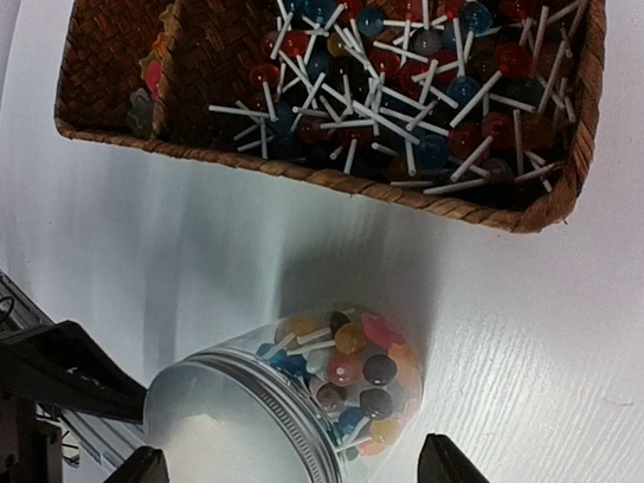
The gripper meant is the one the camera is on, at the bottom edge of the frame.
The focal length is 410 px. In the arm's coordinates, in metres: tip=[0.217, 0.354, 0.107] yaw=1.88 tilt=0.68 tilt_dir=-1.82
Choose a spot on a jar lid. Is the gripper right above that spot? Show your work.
Jar lid: pixel (252, 464)
Going straight down, the gripper lands at: (331, 425)
Gap right in the picture: about -0.019 m
Gap up in the picture: about -0.013 m
Picture right, in the arm's axes = (cos(yaw), sin(yaw)) = (cos(1.88), sin(1.88)) = (-0.304, 0.953)
Picture up, in the arm's axes = (-sin(yaw), cos(yaw)) = (-0.953, -0.304)
Move = gap right * picture right + gap up * picture up = -0.019 * (-0.304, 0.953) + (-0.013) * (-0.953, -0.304) = (0.018, -0.014) m
Target = tip + move = (0.217, 0.354) + (0.018, -0.014) = (0.235, 0.340) m
Length of the move = sqrt(0.018^2 + (-0.014)^2) = 0.023 m
Lined up (within 0.02 m)? 0.023 >= 0.02, so no
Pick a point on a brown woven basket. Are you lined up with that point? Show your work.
Brown woven basket: pixel (224, 14)
Going straight down, the gripper lands at: (331, 425)
Gap right in the picture: about -0.071 m
Gap up in the picture: about 0.157 m
Picture right, in the arm's axes = (cos(yaw), sin(yaw)) = (cos(1.88), sin(1.88)) = (-0.304, 0.953)
Picture up, in the arm's axes = (-sin(yaw), cos(yaw)) = (-0.953, -0.304)
Move = gap right * picture right + gap up * picture up = -0.071 * (-0.304, 0.953) + 0.157 * (-0.953, -0.304) = (-0.128, -0.115) m
Target = tip + move = (0.217, 0.354) + (-0.128, -0.115) = (0.089, 0.239) m
Length of the move = sqrt((-0.128)^2 + (-0.115)^2) = 0.172 m
Lined up (within 0.02 m)? 0.172 >= 0.02, so no
